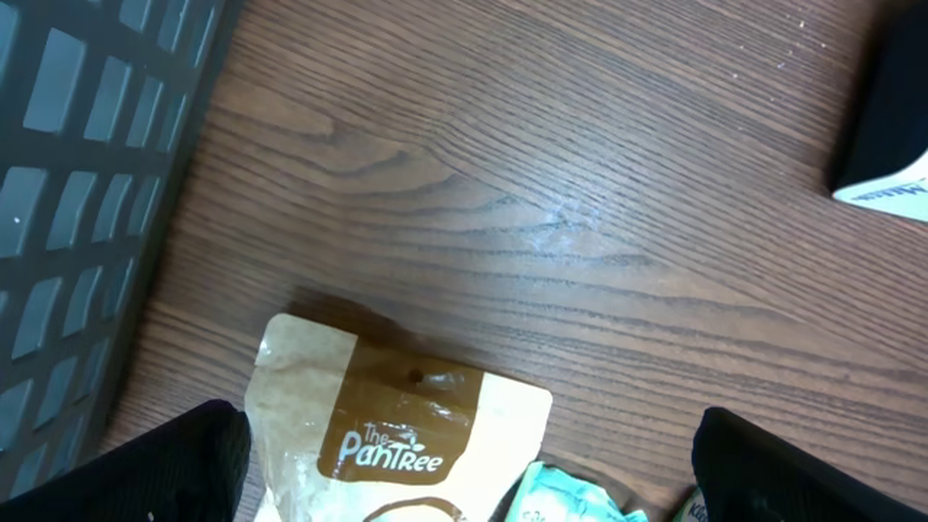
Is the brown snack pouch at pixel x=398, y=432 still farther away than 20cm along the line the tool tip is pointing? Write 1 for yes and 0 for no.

0

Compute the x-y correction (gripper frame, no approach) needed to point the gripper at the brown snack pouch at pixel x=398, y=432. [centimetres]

Left: 3.2cm and down: 10.2cm.

